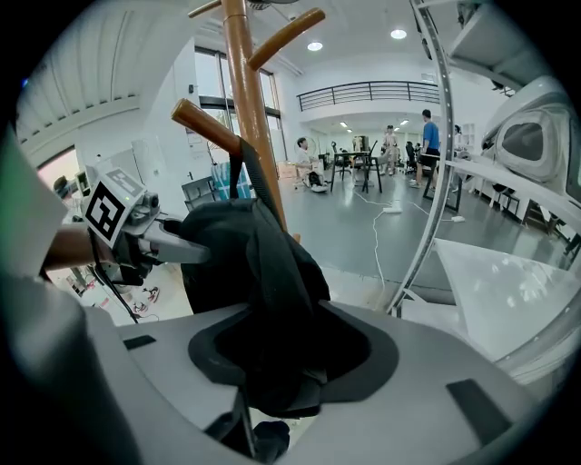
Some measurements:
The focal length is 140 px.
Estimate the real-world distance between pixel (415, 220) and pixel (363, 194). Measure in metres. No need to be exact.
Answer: They're about 1.1 m apart.
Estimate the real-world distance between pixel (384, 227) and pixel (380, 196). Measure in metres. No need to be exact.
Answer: They're about 1.1 m apart.
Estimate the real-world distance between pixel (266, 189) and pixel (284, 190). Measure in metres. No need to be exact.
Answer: They're about 3.4 m apart.
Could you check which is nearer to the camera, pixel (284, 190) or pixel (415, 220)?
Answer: Pretty sure it's pixel (415, 220).
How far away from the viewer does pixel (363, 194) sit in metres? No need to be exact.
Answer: About 2.3 m.
